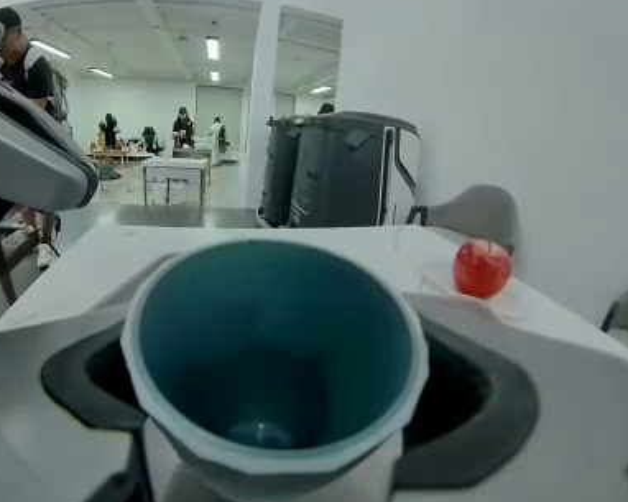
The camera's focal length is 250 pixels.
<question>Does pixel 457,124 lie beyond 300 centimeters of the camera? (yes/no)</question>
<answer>no</answer>
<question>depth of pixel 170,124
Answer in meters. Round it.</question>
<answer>3.83</answer>
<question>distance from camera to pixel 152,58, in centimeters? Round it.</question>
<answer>307</answer>
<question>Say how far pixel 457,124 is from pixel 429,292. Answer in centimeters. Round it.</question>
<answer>132</answer>
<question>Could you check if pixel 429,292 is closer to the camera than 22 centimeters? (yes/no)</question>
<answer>no</answer>
